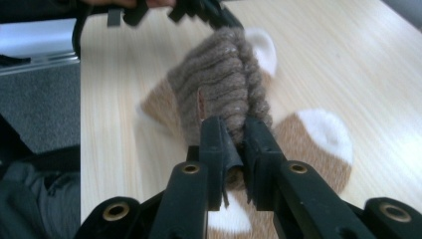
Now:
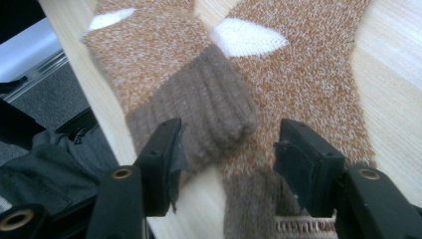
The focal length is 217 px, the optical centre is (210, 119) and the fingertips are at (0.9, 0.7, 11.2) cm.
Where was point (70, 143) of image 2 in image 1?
[43, 191]
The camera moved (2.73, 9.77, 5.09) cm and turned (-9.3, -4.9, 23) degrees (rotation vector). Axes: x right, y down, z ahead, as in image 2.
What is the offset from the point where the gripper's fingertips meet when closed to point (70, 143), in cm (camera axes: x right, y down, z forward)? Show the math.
In image 1: (43, 191)
Lens distortion: small
Without the rotation = (43, 191) rotated by (9.3, 4.9, -23) degrees = (108, 201)
Parallax in y = 201 - 143 = 58 px
Pixels from centre = 201 - 119 = 82 px
Depth = (focal length * move down - pixels from centre * move ahead) / parallax = (217 * 9.77 - 82 * 5.09) / 58 = (2120.09 - 417.38) / 58 = 1702.71 / 58 = 29.4 cm
Right of the camera ≈ -19.2 cm
Down from the camera ≈ 3.3 cm
Offset = (right, down, depth) - fingertips = (-19.2, 3.3, 29.4) - (0.9, 0.7, 11.2) = (-20.1, 2.6, 18.2) cm
Between the fingers? no
